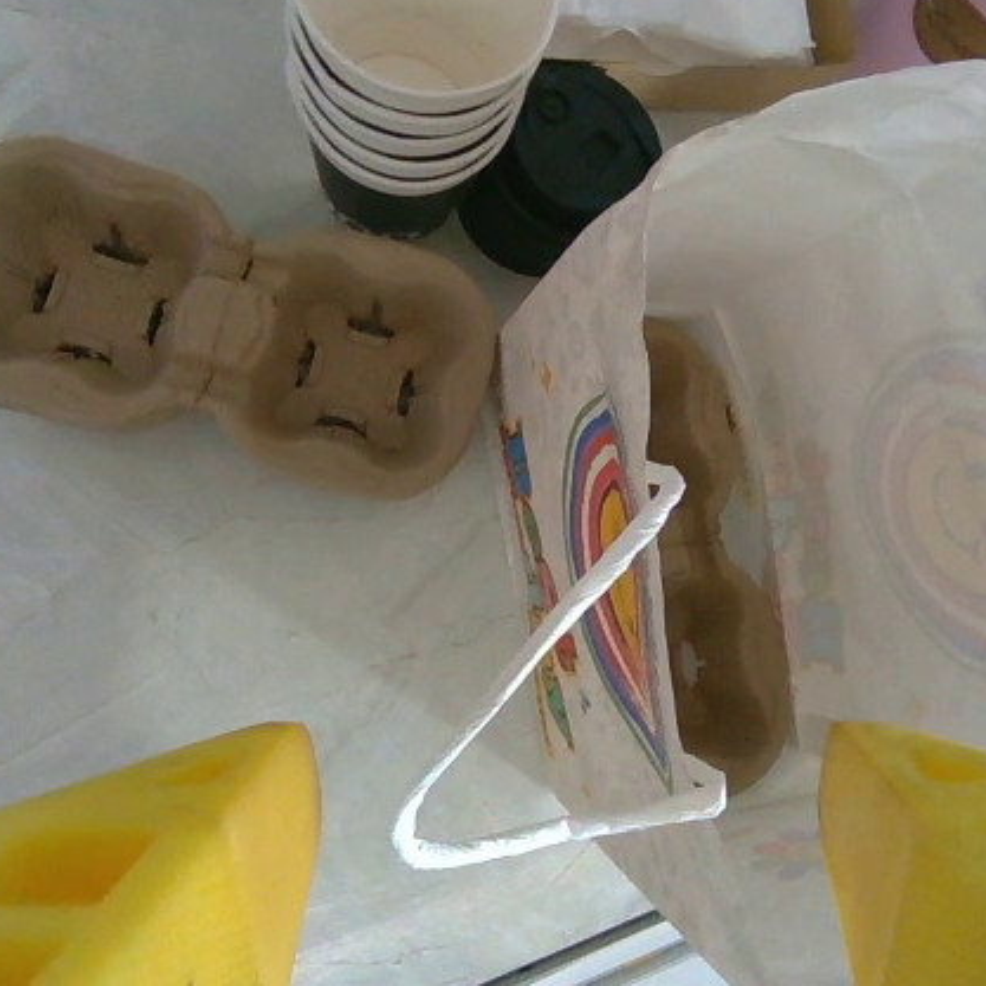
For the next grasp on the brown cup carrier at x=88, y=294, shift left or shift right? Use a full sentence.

Horizontally, the brown cup carrier at x=88, y=294 is offset from the gripper to the left.

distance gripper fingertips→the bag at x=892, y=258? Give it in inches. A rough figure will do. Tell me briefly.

The bag at x=892, y=258 sits 10 inches from the gripper's fingertips.

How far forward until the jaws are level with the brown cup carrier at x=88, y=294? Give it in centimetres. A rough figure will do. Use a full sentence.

Only counting the approach direction, the brown cup carrier at x=88, y=294 is forward of the fingertip plane by 31 centimetres.

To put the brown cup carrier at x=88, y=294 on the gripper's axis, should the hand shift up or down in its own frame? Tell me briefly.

You'd move down.

